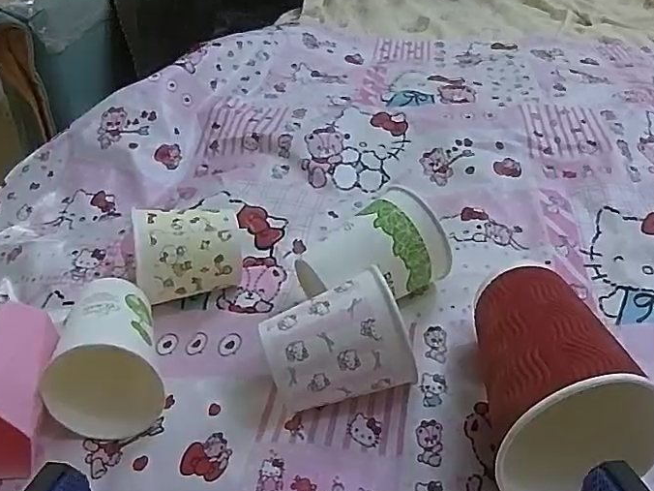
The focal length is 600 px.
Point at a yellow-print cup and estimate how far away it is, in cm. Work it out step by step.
Location: (189, 253)
Edges: (135, 257), (240, 251)
Size in pixels = √((240 − 135)² + (257 − 251)²) = 105 px
Physical size ≈ 6.9 cm
Distance from the camera = focal length × physical size ÷ size in pixels = 600 × 6.9 ÷ 105 = 39.4 cm
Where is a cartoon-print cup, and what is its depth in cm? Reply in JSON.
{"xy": [339, 341], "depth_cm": 30.2}
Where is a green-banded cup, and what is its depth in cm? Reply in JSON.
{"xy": [378, 243], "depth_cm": 36.0}
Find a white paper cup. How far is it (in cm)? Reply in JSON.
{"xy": [102, 360], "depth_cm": 29.9}
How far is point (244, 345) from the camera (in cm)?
37.5
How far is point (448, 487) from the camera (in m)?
0.286
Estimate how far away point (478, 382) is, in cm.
33.5
